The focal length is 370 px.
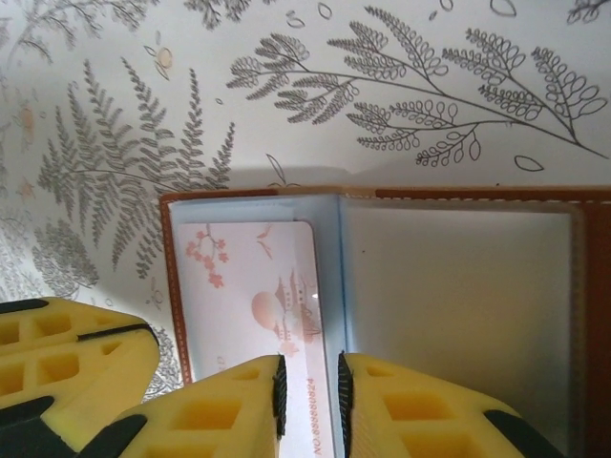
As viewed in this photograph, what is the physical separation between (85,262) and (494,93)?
0.212 m

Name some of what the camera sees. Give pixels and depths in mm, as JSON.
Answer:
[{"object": "brown card holder", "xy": [469, 286], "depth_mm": 98}, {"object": "pale pink credit card", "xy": [248, 286], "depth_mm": 134}]

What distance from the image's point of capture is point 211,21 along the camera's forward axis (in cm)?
13.1

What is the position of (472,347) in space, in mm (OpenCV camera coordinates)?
(44, 32, 100)

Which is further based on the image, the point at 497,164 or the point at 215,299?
the point at 215,299

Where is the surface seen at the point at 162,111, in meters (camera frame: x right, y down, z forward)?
(-0.060, -0.048, 0.152)

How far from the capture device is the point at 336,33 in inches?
4.23

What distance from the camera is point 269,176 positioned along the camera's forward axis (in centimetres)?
12.9

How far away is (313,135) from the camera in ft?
0.385

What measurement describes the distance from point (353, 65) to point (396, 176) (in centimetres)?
3.4

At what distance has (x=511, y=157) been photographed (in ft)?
0.295

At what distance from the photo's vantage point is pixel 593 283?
3.30 inches

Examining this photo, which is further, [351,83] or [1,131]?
[1,131]

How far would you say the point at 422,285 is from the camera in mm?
104

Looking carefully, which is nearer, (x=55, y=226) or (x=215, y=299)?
(x=215, y=299)

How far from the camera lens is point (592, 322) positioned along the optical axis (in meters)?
0.085

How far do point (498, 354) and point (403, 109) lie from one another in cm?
7.0
